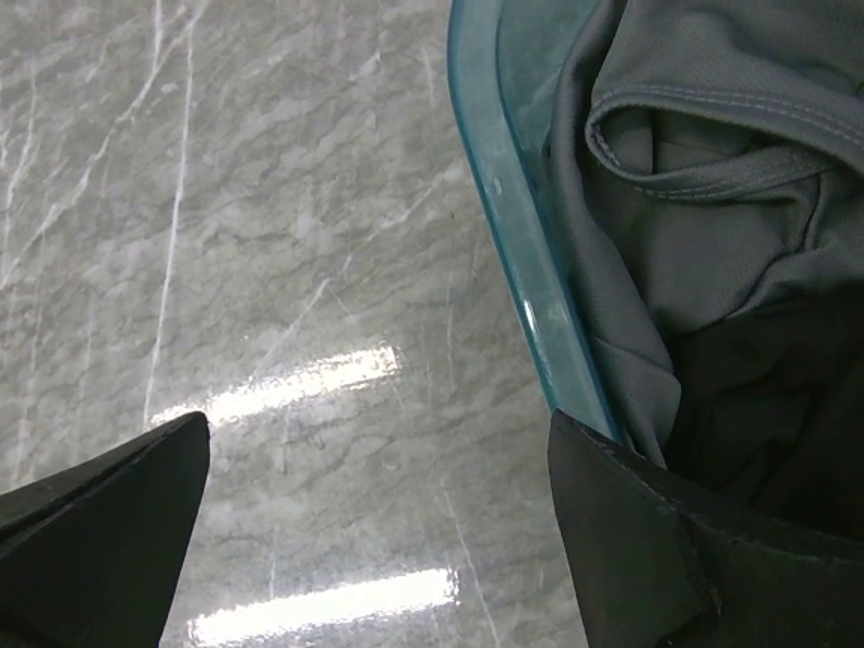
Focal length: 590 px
In 3D, how far are the fingertips from the rigid blue-green plastic tub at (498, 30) in centimetres? Tell me briefly.
Answer: That's about 12.1 cm.
Tell me how far the end effector's fingertips are from the cloth at (708, 126). Give it in centimetres. Tell me briefly.
Answer: roughly 13.2 cm
